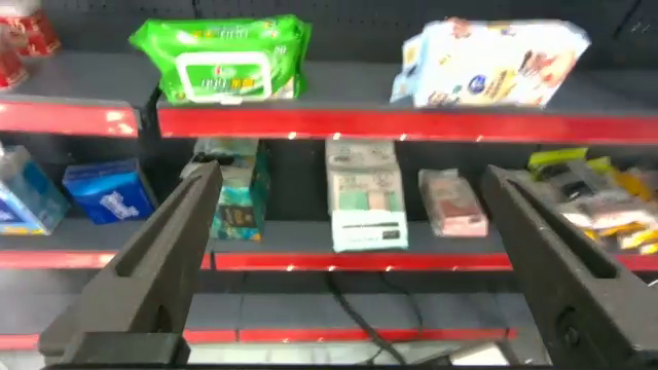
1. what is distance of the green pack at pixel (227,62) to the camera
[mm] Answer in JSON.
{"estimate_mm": 425}
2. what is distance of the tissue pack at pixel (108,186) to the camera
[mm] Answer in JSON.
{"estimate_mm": 745}
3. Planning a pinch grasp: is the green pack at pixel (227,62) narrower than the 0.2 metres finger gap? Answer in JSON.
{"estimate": true}
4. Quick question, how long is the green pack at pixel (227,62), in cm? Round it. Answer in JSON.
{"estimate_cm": 19}
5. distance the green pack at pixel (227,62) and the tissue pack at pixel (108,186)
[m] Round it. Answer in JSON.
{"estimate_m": 0.50}
